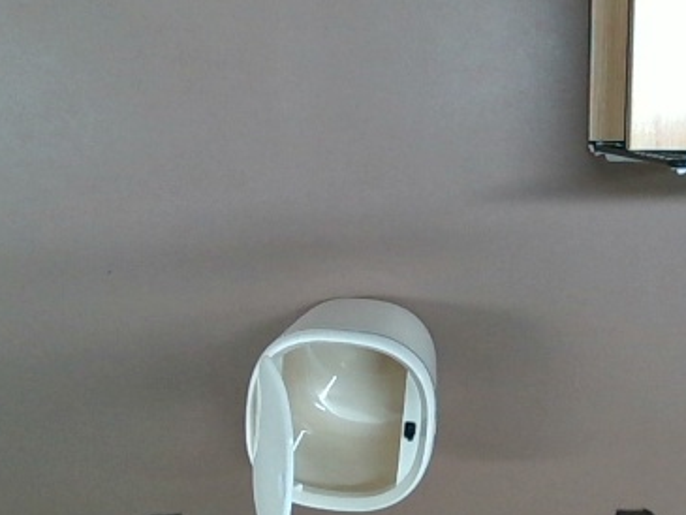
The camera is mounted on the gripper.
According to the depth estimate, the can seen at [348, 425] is 22.8 inches from the camera.
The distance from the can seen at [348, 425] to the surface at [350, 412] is 0.4 inches.
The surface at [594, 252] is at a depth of 23.0 inches.
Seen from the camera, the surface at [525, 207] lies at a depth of 23.1 inches.
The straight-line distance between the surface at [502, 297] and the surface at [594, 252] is 3.4 inches.
